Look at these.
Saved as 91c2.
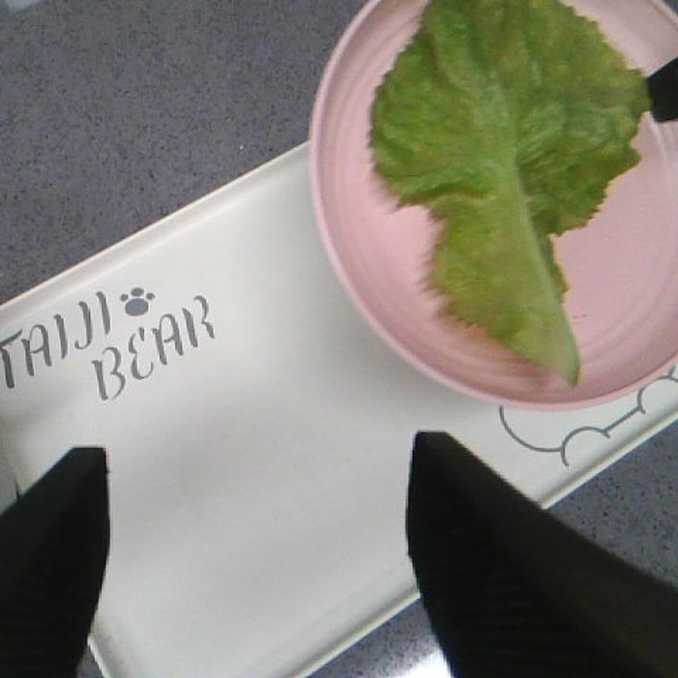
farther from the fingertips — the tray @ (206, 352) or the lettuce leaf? tray
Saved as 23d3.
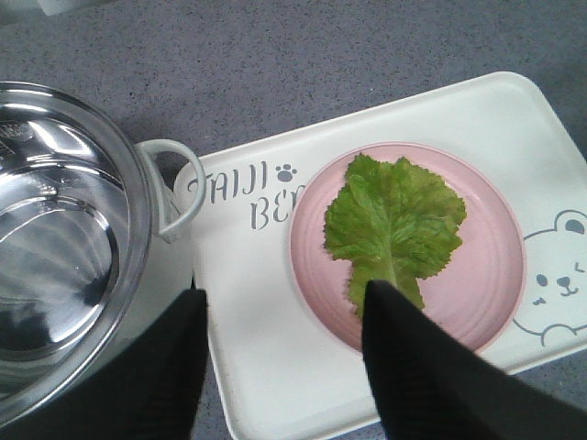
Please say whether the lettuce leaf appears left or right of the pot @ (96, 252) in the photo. right
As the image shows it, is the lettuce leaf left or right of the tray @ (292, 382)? right
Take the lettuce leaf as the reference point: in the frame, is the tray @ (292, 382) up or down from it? down
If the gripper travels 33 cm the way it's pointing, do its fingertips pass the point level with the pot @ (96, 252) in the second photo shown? yep
